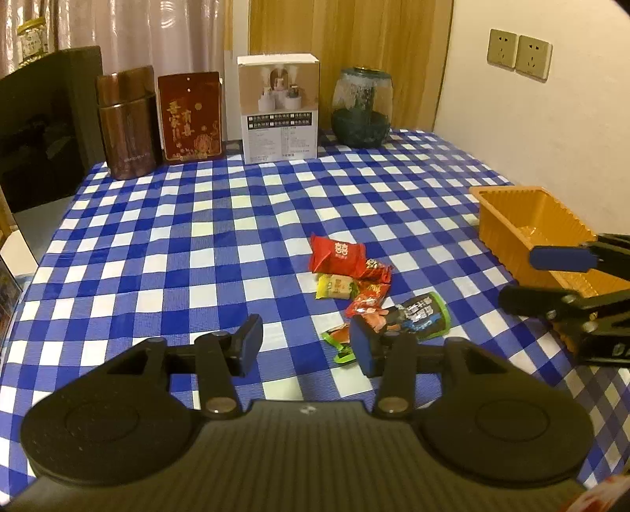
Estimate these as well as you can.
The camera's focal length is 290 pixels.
What's the depth to the checked tablecloth located at x=197, y=236?
A. 21.7 in B. 13.4 in
=> B
What's the depth to the orange tray located at x=524, y=224?
A. 27.9 in B. 51.0 in C. 15.3 in
=> C
What's the depth to the point at x=180, y=147?
A. 13.2 in B. 18.6 in
=> B
